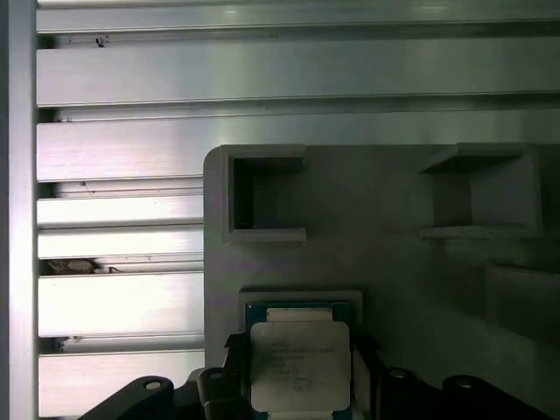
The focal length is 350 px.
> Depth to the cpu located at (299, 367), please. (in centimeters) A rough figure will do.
In camera coordinates, the cpu located at (299, 367) has a depth of 15 centimeters.
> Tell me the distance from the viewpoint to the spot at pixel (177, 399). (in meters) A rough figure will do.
From the lens, the spot at pixel (177, 399) is about 0.10 meters away.
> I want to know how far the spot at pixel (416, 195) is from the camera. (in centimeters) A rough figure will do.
The spot at pixel (416, 195) lies at roughly 17 centimeters from the camera.
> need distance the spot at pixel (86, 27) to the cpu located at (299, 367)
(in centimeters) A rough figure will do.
The spot at pixel (86, 27) and the cpu located at (299, 367) sit about 20 centimeters from each other.
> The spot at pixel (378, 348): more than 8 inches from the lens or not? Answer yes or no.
No
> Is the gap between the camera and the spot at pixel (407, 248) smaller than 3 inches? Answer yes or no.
No
